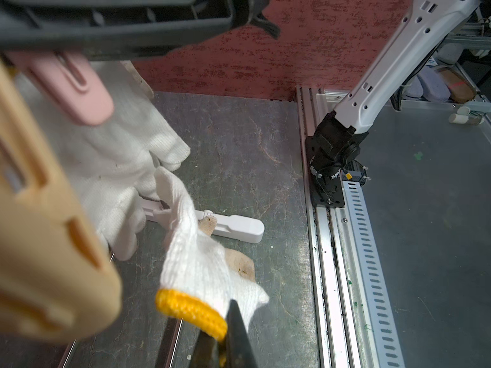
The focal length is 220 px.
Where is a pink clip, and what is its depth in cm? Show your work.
Location: (63, 75)
Opposite edges: (46, 95), (85, 57)
Span in pixels = √((85 - 46)² + (95 - 57)²) = 54 px
Real span ≈ 1.6 cm
Distance from the camera = focal length · real span / span in pixels = 220 · 1.6 / 54 = 6.5 cm
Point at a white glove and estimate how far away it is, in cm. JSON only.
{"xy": [110, 156], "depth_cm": 17.4}
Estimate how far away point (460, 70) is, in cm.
70.2
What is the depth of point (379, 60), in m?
0.335
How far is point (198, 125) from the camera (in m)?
0.630
